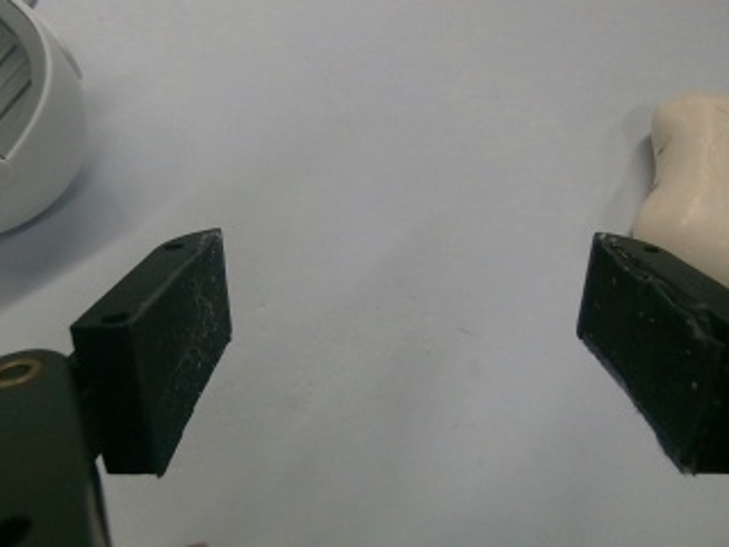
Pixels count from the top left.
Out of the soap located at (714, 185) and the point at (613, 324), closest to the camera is the point at (613, 324).
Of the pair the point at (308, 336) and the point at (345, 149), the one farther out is the point at (345, 149).
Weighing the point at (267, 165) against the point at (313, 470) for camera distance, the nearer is the point at (313, 470).
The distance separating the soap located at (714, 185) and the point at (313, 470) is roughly 18 centimeters.
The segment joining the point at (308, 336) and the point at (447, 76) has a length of 15 centimeters.
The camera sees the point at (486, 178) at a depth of 22 centimeters.
